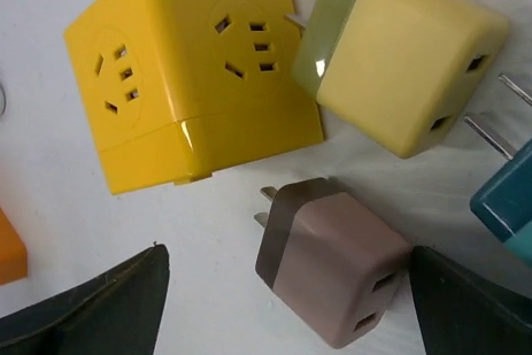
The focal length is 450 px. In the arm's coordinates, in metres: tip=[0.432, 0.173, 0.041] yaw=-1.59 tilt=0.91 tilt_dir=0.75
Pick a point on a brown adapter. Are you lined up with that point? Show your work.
Brown adapter: at (331, 259)
Where the gripper would land if lowered straight down: (289, 257)
Error right in the image ≈ 0.017 m
Error up in the image ≈ 0.003 m
Image right, in the arm's axes = (cos(yaw), sin(yaw)) = (cos(-1.59), sin(-1.59)) = (-0.019, -1.000)
Image up, in the arm's axes = (-sin(yaw), cos(yaw)) = (1.000, -0.019)
Move = error right · image right + error up · image up = 0.017 · (-0.019, -1.000) + 0.003 · (1.000, -0.019) = (0.003, -0.017) m
Target = tip + move = (0.432, 0.173) + (0.003, -0.017) = (0.435, 0.156) m
Length of the move = √(0.003² + (-0.017)²) = 0.017 m
Lined up (within 0.02 m)? 0.017 < 0.02, so yes
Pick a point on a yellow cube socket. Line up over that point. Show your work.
Yellow cube socket: at (396, 49)
Where the gripper would land if lowered straight down: (289, 257)
Error right in the image ≈ 0.035 m
Error up in the image ≈ 0.064 m
Image right, in the arm's axes = (cos(yaw), sin(yaw)) = (cos(-1.59), sin(-1.59)) = (-0.019, -1.000)
Image up, in the arm's axes = (-sin(yaw), cos(yaw)) = (1.000, -0.019)
Move = error right · image right + error up · image up = 0.035 · (-0.019, -1.000) + 0.064 · (1.000, -0.019) = (0.063, -0.036) m
Target = tip + move = (0.432, 0.173) + (0.063, -0.036) = (0.495, 0.137) m
Length of the move = √(0.063² + (-0.036)²) = 0.073 m
Lined up to begin with (within 0.02 m)? 0.073 ≥ 0.02, so no
